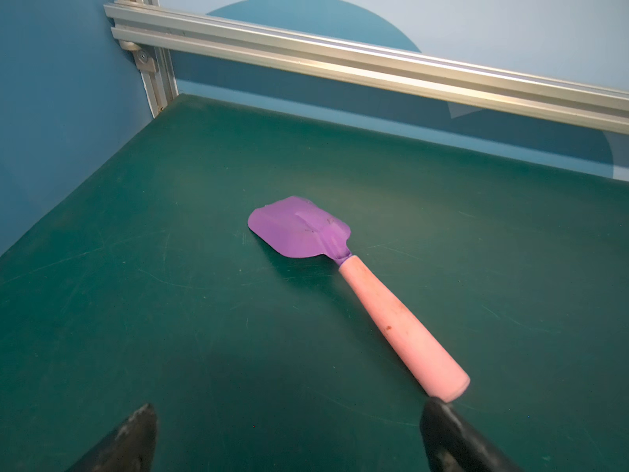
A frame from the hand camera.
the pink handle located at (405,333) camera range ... 16.9 cm.
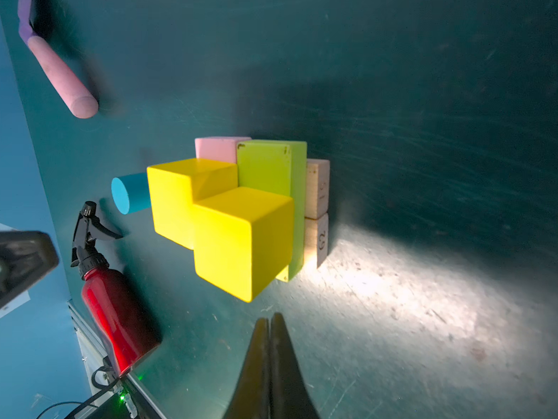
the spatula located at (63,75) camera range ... 21.9 cm.
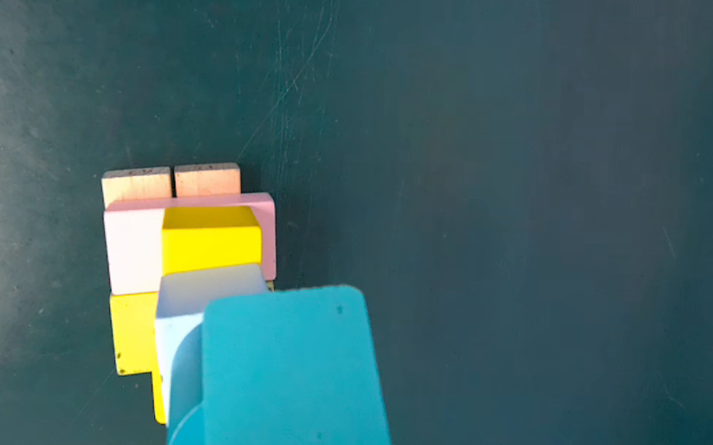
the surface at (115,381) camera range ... 20.3 cm.
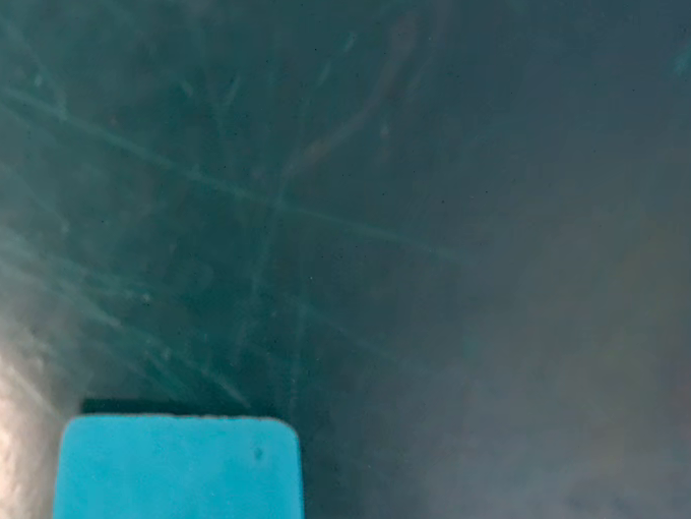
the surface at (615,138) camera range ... 8.9 cm.
